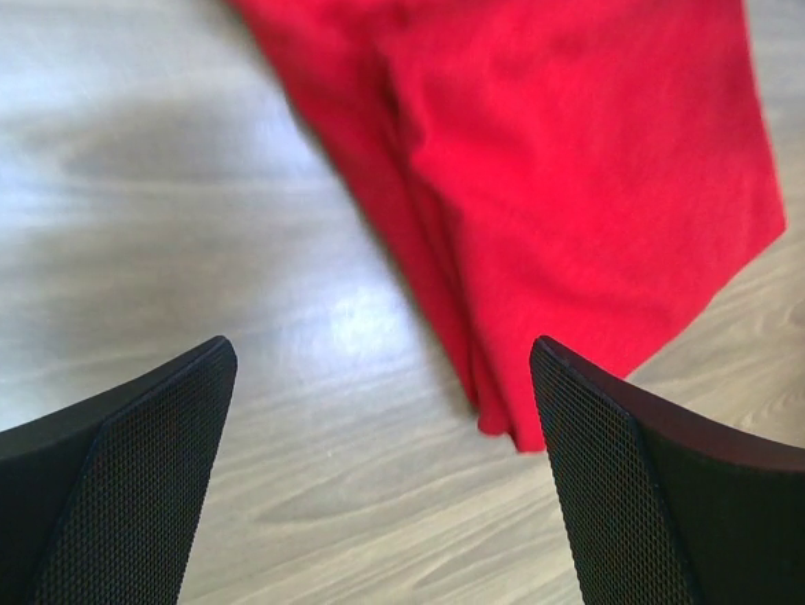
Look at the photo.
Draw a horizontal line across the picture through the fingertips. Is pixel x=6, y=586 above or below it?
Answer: Below
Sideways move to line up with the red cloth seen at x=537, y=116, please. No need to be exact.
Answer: 6 cm right
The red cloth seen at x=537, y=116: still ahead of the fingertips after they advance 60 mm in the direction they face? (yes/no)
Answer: Yes
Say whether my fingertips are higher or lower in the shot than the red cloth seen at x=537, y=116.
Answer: Lower
